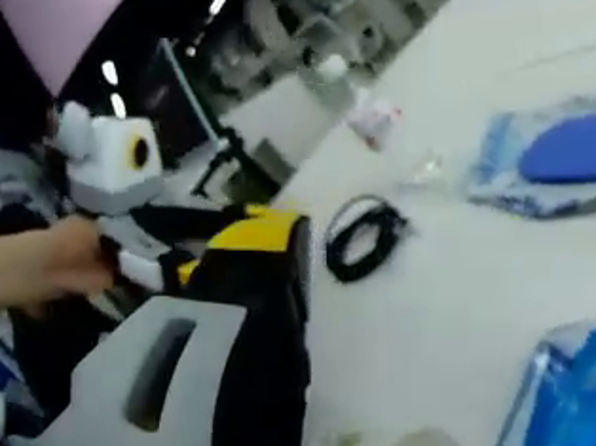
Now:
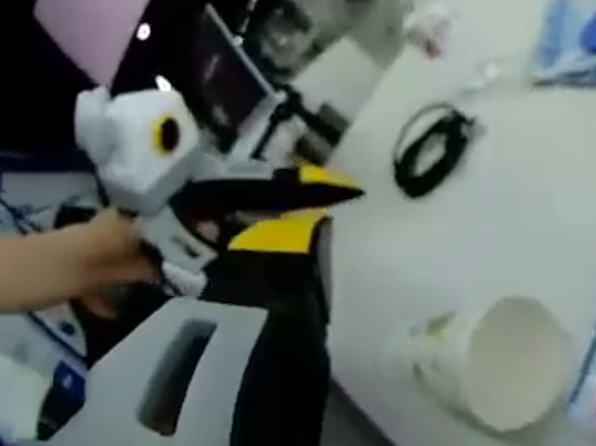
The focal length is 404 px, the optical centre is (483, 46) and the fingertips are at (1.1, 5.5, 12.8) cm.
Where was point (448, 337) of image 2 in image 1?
out of view
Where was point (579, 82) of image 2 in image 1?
[511, 208]
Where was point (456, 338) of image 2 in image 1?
out of view
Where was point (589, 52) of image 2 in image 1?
[524, 179]
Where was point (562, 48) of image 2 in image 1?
[499, 168]
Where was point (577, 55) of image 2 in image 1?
[512, 180]
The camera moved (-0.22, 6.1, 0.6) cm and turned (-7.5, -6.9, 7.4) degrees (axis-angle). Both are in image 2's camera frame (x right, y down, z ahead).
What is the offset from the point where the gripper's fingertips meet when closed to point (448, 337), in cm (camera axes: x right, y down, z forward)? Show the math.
Match in image 1: out of view, so can't triangulate
Depth by eye ≈ 15.3 cm
Right of the camera ≈ -1.7 cm
Down from the camera ≈ 13.7 cm
Offset = (right, down, depth) - fingertips = (-1.7, 13.7, 15.3) - (1.1, 5.5, 12.8) = (-2.8, 8.2, 2.5) cm
Between the fingers? no
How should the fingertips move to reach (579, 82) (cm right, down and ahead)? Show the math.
Match in image 1: (511, 208)
Lens distortion: too large to triangulate
Depth by eye ≈ 33.7 cm
Right of the camera ≈ 8.2 cm
Down from the camera ≈ 3.1 cm
Offset = (right, down, depth) - fingertips = (8.2, 3.1, 33.7) - (1.1, 5.5, 12.8) = (7.1, -2.4, 20.9) cm
Between the fingers? no
